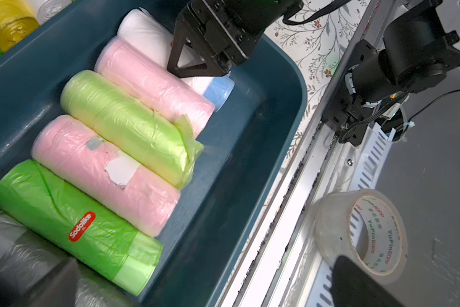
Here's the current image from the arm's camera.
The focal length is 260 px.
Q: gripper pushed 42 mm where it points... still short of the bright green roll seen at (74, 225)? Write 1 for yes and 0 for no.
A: 1
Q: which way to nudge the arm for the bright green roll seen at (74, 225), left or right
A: left
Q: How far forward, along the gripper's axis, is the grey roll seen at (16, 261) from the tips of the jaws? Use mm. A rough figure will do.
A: 67 mm
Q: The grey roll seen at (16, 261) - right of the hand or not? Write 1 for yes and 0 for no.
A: 0
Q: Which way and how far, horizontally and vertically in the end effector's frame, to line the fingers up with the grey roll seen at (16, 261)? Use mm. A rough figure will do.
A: 142 mm to the left / 87 mm down
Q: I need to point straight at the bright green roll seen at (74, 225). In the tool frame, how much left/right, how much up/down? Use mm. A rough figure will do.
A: 106 mm to the left / 77 mm down
